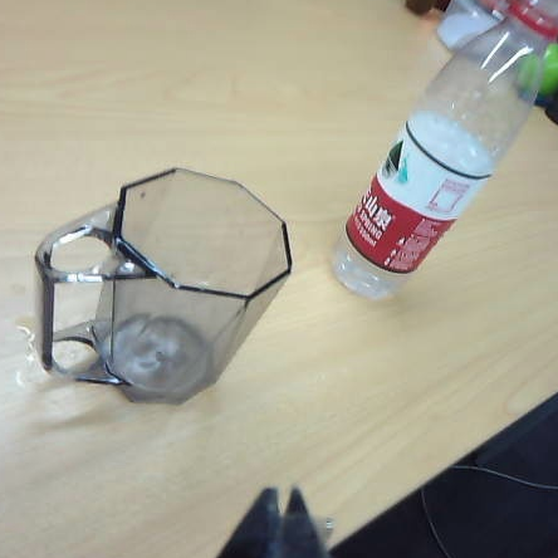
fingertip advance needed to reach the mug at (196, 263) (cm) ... 20
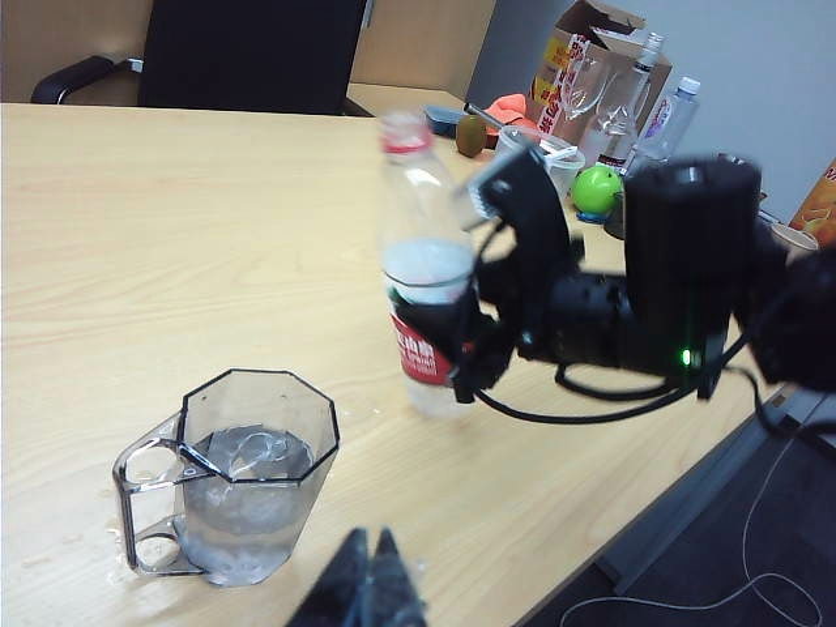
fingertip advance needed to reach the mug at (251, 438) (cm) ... 20
